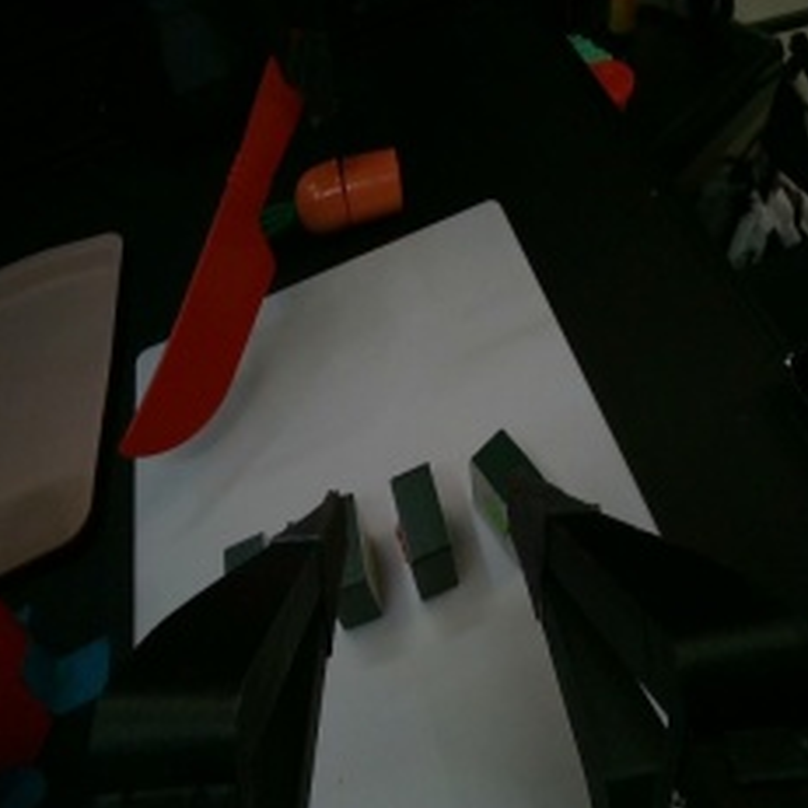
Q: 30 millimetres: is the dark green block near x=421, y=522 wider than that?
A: no
